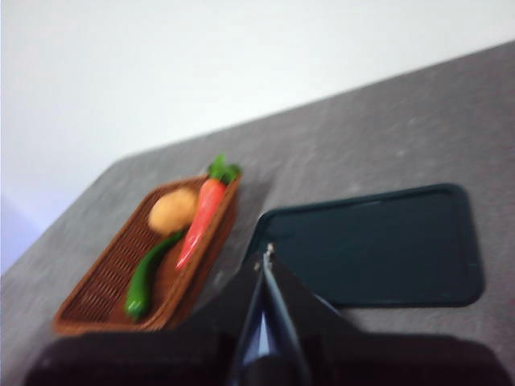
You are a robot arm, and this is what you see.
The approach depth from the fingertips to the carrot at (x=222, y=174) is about 404 millimeters.
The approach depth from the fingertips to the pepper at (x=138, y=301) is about 267 millimeters.
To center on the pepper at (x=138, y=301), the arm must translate left.
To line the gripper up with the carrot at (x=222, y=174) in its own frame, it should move 61 millimeters to the left and 98 millimeters down.
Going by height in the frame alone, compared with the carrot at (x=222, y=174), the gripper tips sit lower.
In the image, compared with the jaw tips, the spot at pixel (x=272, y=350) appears lower.
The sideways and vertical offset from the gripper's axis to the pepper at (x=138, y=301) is 155 millimeters to the left and 218 millimeters down.
